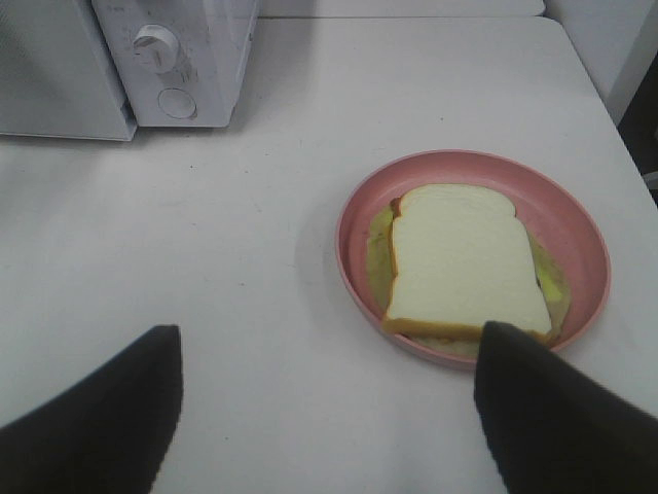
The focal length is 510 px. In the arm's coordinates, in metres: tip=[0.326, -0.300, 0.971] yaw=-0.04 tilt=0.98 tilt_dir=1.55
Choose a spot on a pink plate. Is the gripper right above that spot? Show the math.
Pink plate: at (551, 215)
Where the gripper would land: below the image
Offset right in the image ≈ 0.190 m
Offset up in the image ≈ 0.214 m
Image right, in the arm's axes = (cos(yaw), sin(yaw)) = (cos(-0.04), sin(-0.04)) = (0.999, -0.040)
Image up, in the arm's axes = (-sin(yaw), cos(yaw)) = (0.040, 0.999)
Move = offset right × image right + offset up × image up = 0.190 × (0.999, -0.040) + 0.214 × (0.040, 0.999) = (0.198, 0.206) m
Target = tip + move = (0.326, -0.300) + (0.198, 0.206) = (0.524, -0.094) m
Length of the move = √(0.198² + 0.206²) = 0.286 m
Lined up (within 0.02 m)? 0.286 ≥ 0.02, so no
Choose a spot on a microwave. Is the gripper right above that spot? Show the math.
Microwave: at (95, 69)
Where the gripper would land: below the image
Offset right in the image ≈ -0.210 m
Offset up in the image ≈ 0.349 m
Image right, in the arm's axes = (cos(yaw), sin(yaw)) = (cos(-0.04), sin(-0.04)) = (0.999, -0.040)
Image up, in the arm's axes = (-sin(yaw), cos(yaw)) = (0.040, 0.999)
Move = offset right × image right + offset up × image up = -0.210 × (0.999, -0.040) + 0.349 × (0.040, 0.999) = (-0.196, 0.357) m
Target = tip + move = (0.326, -0.300) + (-0.196, 0.357) = (0.130, 0.057) m
Length of the move = √((-0.196)² + 0.357²) = 0.407 m
Lined up (within 0.02 m)? 0.407 ≥ 0.02, so no
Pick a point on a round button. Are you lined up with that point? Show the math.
Round button: at (177, 103)
Where the gripper would land: below the image
Offset right in the image ≈ -0.144 m
Offset up in the image ≈ 0.344 m
Image right, in the arm's axes = (cos(yaw), sin(yaw)) = (cos(-0.04), sin(-0.04)) = (0.999, -0.040)
Image up, in the arm's axes = (-sin(yaw), cos(yaw)) = (0.040, 0.999)
Move = offset right × image right + offset up × image up = -0.144 × (0.999, -0.040) + 0.344 × (0.040, 0.999) = (-0.130, 0.349) m
Target = tip + move = (0.326, -0.300) + (-0.130, 0.349) = (0.196, 0.049) m
Length of the move = √((-0.130)² + 0.349²) = 0.372 m
Lined up (within 0.02 m)? 0.372 ≥ 0.02, so no
